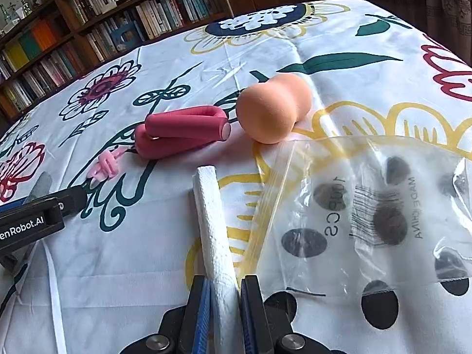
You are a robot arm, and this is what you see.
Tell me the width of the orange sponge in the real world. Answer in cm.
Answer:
about 3.7 centimeters
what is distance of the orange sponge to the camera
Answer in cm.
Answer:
about 16.6 centimeters
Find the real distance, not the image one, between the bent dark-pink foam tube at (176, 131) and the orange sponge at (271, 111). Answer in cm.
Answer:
about 6.7 centimeters
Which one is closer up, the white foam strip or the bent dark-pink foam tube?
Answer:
the white foam strip
